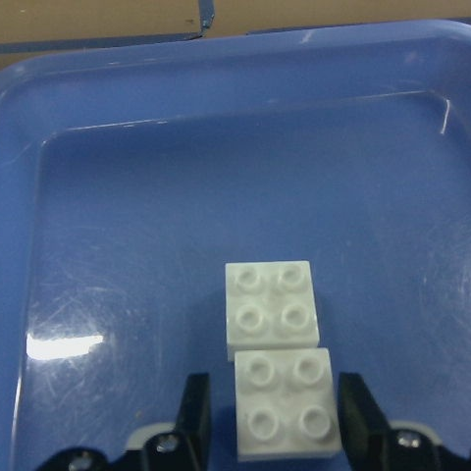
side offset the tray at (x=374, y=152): Right by 0.06 m
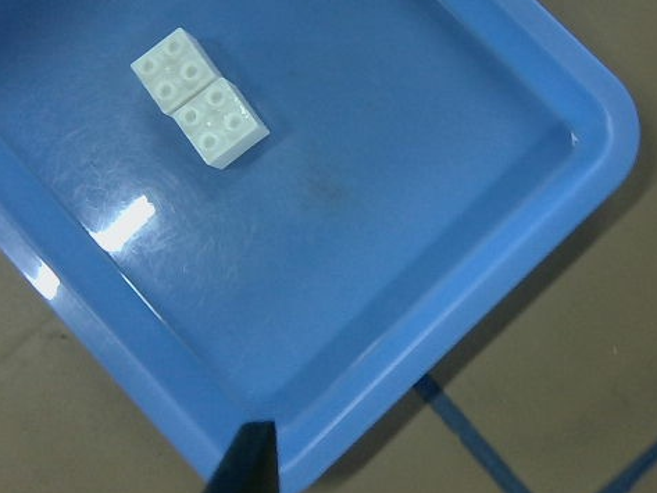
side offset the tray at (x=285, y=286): Left by 0.08 m
